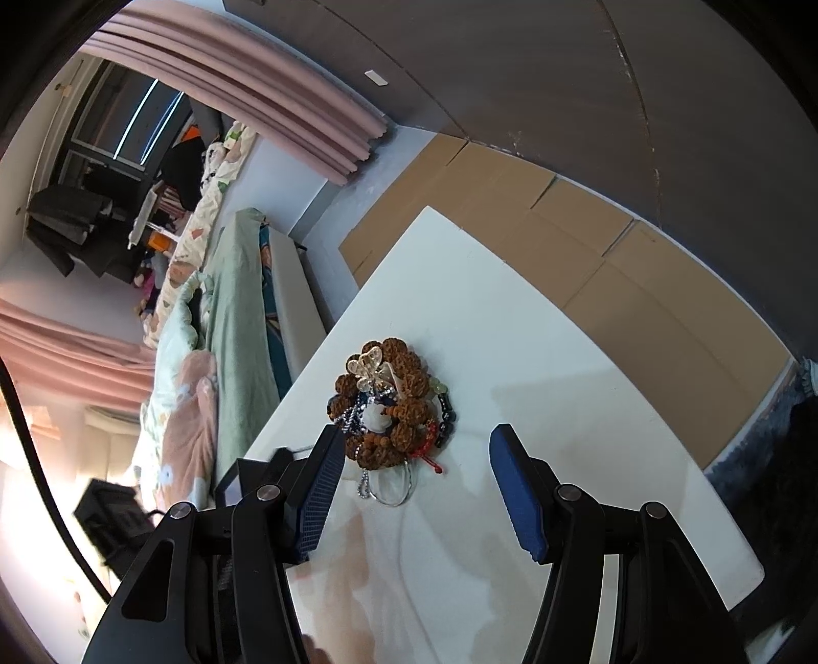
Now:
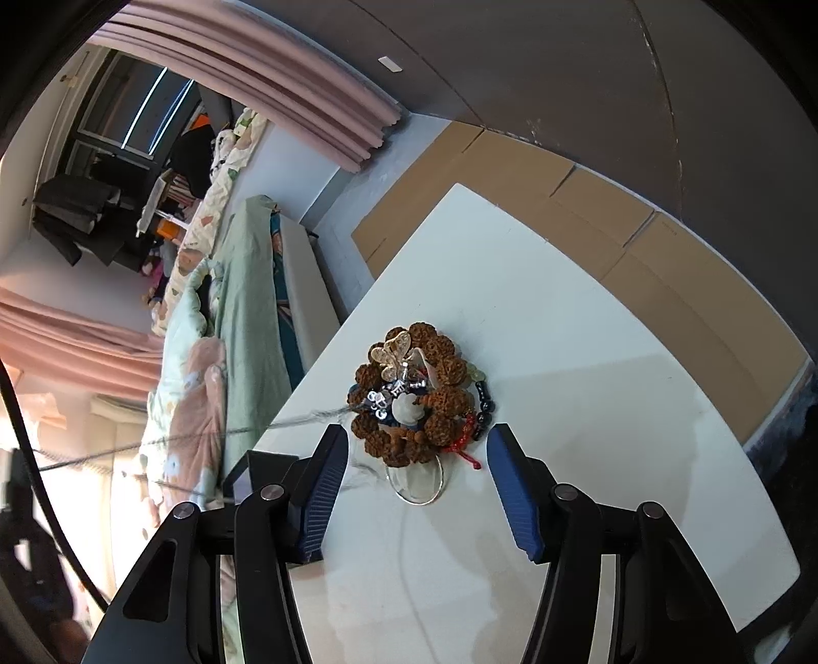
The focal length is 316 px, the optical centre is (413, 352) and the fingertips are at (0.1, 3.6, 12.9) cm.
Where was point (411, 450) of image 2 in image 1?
[378, 454]
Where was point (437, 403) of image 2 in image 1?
[400, 413]
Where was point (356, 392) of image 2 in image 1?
[337, 400]
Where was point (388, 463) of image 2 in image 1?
[361, 465]
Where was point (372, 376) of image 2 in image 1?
[351, 386]
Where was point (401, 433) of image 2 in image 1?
[370, 438]
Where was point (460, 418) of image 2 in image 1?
[424, 426]
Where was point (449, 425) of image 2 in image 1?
[411, 433]
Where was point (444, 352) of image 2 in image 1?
[410, 367]
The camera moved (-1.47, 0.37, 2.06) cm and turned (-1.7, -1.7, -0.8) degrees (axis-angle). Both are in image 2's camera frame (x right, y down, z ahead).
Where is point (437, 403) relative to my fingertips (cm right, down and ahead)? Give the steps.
Match in image 1: (400, 413)
Lens distortion: small
Without the rotation = (400, 413) rotated by (1.7, 1.7, 0.8) degrees = (409, 403)
Parallax in x = 409 - 437 = -28 px
Pixels from centre = 409 - 413 = -4 px
Depth = (focal length * move right - pixels from centre * move ahead) / parallax = (316 * (-1.47) - (-4) * 2.06) / (-28) = (-464.52 - (-8.24)) / (-28) = -456.28 / (-28) = 16.3 cm
Right of the camera = (x - centre x) * depth / focal length = (437 - 413) * 16.3 / 316 = 1.2 cm
Down from the camera = (y - centre y) * depth / focal length = (403 - 352) * 16.3 / 316 = 2.6 cm
From the fingertips = (right, down, depth) - fingertips = (1.2, 2.6, 16.3) - (0.1, 3.6, 12.9) = (1.1, -1.0, 3.4) cm
Between the fingers? no
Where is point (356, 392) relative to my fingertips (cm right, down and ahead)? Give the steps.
Match in image 1: (337, 400)
Lens distortion: too large to triangulate
Depth: about 21.6 cm
Right of the camera = (x - centre x) * depth / focal length = (356 - 413) * 21.6 / 316 = -3.9 cm
Down from the camera = (y - centre y) * depth / focal length = (392 - 352) * 21.6 / 316 = 2.7 cm
From the fingertips = (right, down, depth) - fingertips = (-3.9, 2.7, 21.6) - (0.1, 3.6, 12.9) = (-4.0, -0.9, 8.7) cm
Between the fingers? no
